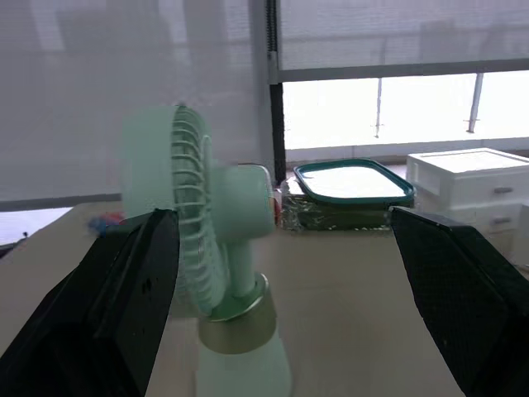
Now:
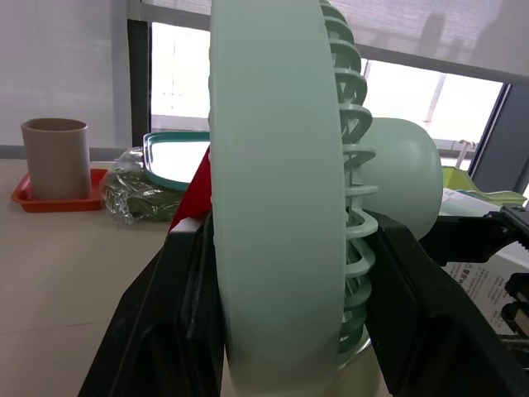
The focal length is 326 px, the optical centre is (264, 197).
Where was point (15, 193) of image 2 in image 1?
hidden
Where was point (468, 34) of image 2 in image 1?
out of view
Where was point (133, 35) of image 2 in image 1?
[273, 94]
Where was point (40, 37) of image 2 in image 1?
[211, 109]
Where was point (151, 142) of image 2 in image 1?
[300, 172]
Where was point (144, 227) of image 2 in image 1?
[309, 233]
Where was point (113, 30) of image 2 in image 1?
[258, 93]
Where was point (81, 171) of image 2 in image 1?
hidden
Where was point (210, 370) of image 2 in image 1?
on the gripper
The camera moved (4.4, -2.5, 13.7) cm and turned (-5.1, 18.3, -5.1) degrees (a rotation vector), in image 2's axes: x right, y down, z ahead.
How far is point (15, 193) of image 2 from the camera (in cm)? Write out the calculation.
Same point in image 1: hidden, so can't triangulate
Estimated depth ≈ 39.0 cm
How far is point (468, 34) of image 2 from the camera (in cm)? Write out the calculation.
Same point in image 1: out of view, so can't triangulate
Estimated depth ≈ 82.0 cm
